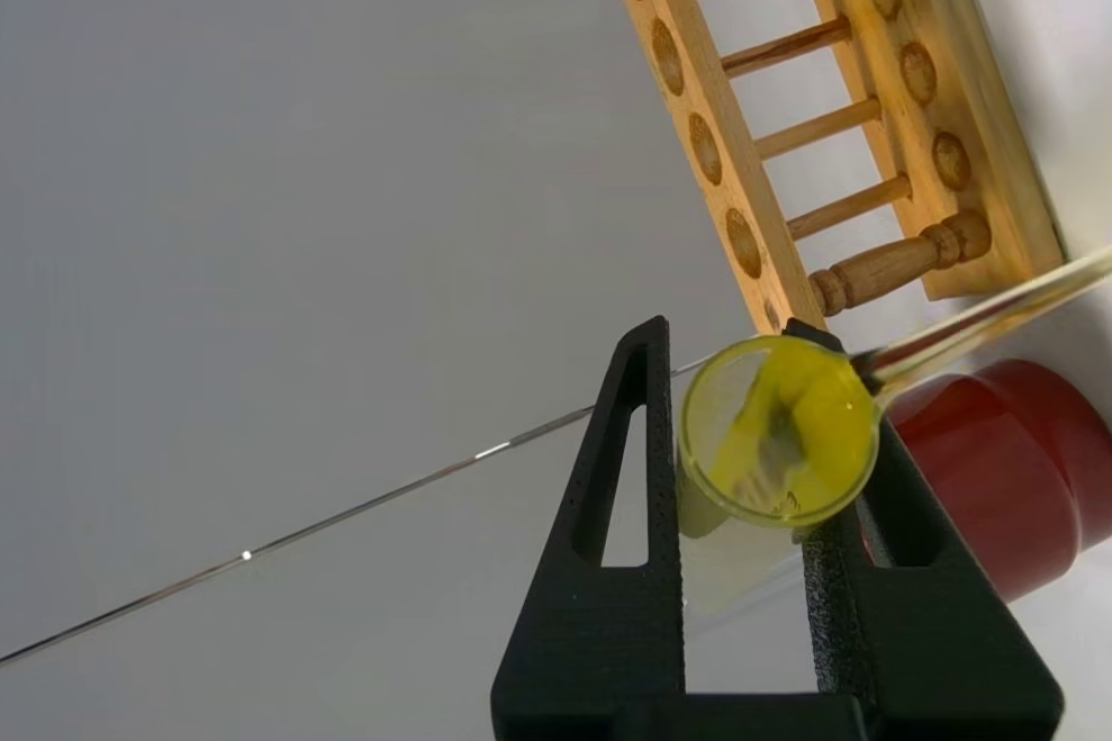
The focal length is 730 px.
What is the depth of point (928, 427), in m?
0.235
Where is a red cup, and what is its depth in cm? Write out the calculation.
Pixel: (1004, 434)
Edge pixels: (968, 376), (1078, 551)
Span in the image = sqrt((1078 - 968)^2 + (551 - 376)^2) = 207 px
Physical span ≈ 6.5 cm
Distance = focal length * physical span / span in the image = 730 * 6.5 / 207 = 22.9 cm
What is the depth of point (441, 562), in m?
0.411
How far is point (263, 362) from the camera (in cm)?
38.7
